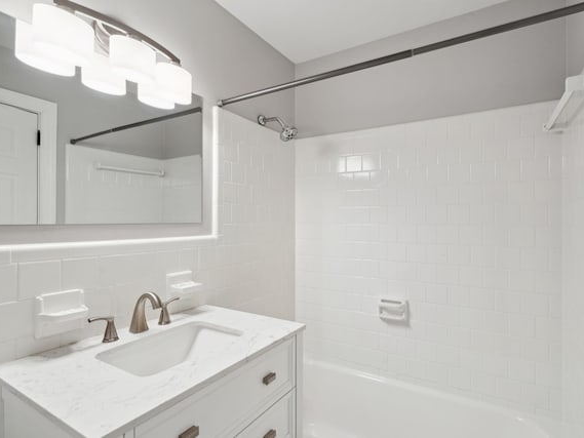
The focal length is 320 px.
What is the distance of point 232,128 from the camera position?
1.80m

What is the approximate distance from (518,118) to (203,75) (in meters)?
1.63

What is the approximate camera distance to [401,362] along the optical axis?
194 cm

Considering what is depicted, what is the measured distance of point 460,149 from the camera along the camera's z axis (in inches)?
69.1

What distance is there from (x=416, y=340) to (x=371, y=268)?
0.49m

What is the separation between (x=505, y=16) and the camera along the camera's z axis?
5.50 ft

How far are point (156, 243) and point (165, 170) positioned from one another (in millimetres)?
333

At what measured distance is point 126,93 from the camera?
1.32 meters

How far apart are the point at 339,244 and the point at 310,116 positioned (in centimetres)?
94

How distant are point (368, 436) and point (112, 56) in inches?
89.4

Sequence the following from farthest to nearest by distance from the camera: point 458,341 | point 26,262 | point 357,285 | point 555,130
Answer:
point 357,285 → point 458,341 → point 555,130 → point 26,262

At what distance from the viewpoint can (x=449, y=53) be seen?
5.95ft

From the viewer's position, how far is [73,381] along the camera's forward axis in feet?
2.84

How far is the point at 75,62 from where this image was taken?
108 cm

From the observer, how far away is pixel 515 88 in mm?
1641

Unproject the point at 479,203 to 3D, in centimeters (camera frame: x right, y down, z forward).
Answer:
(102, -8, 171)

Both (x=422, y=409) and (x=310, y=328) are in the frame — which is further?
(x=310, y=328)

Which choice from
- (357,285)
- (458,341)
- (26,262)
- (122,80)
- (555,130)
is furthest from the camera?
(357,285)

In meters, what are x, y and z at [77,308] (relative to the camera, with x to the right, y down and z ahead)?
(-0.72, 0.30, 1.12)

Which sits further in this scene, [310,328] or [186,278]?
[310,328]

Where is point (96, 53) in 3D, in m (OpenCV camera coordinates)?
(-0.71, -0.60, 1.20)

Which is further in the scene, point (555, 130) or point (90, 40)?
point (555, 130)

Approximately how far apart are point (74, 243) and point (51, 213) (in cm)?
12
